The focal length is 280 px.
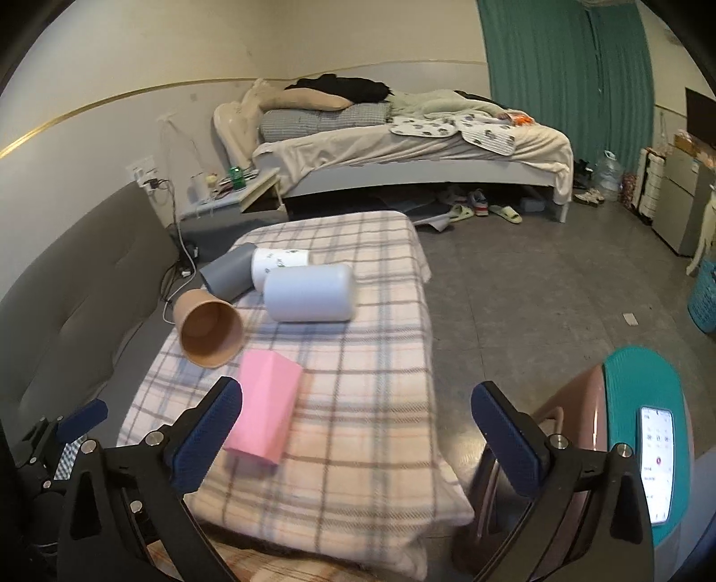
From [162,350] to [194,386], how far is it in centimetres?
12.0

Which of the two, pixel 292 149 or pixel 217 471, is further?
pixel 292 149

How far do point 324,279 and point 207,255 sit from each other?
896 mm

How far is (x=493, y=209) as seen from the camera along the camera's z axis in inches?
60.99

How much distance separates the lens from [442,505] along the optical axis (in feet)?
0.57

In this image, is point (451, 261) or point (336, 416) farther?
point (451, 261)

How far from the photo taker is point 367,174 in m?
1.45

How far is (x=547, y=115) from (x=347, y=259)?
3294mm

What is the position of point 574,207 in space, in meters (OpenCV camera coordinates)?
(1.676, -0.726, 1.569)

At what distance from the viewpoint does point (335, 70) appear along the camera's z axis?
208.7cm

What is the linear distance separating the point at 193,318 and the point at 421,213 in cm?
156.8

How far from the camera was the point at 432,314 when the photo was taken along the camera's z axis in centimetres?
102.9

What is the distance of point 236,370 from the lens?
1.017 feet

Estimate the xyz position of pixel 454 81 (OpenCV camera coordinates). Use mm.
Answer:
(971, -2222, 2018)

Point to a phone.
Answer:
[649, 448]

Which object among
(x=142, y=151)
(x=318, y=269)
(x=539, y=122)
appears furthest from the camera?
(x=539, y=122)

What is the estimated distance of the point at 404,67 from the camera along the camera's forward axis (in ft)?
6.54

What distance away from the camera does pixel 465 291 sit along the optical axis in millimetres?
1089
